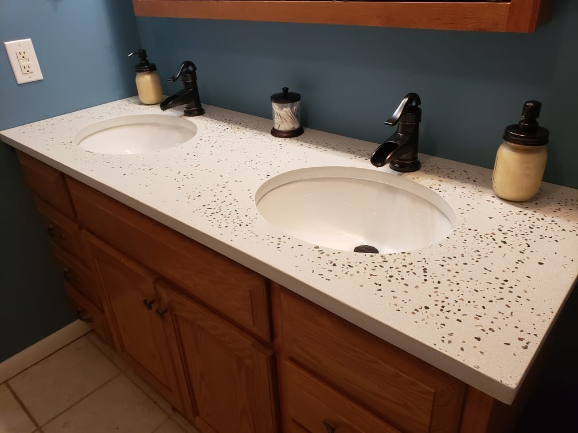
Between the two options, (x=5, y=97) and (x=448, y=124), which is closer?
(x=448, y=124)

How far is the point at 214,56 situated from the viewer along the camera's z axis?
1.38 metres

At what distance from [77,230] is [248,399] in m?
0.74

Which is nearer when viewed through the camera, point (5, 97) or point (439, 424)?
point (439, 424)

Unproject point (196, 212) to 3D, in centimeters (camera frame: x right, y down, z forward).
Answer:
(-18, -1, 83)

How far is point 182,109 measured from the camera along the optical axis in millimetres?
1442

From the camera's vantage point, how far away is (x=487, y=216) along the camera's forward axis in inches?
30.1

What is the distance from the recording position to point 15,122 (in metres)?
1.38

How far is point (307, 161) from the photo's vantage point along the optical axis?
1012mm

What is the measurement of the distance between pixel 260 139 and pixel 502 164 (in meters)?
0.61

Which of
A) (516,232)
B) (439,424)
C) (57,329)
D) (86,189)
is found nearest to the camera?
(439,424)

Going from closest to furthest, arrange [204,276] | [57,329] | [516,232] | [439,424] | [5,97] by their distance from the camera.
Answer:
1. [439,424]
2. [516,232]
3. [204,276]
4. [5,97]
5. [57,329]

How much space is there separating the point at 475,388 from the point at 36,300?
1581mm

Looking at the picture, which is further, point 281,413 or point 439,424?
point 281,413

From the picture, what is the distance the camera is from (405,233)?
934 millimetres

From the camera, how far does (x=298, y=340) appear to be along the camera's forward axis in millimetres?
730

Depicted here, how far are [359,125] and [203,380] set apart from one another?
0.75m

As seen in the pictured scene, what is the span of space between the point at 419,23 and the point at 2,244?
1.45 metres

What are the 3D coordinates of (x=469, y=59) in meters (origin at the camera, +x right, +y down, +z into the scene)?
(0.36, -0.32, 0.87)

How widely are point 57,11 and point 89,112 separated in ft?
1.05

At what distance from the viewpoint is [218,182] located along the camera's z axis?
928 millimetres

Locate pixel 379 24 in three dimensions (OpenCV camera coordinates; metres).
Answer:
(0.17, -0.36, 0.82)

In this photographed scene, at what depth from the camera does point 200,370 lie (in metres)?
1.06
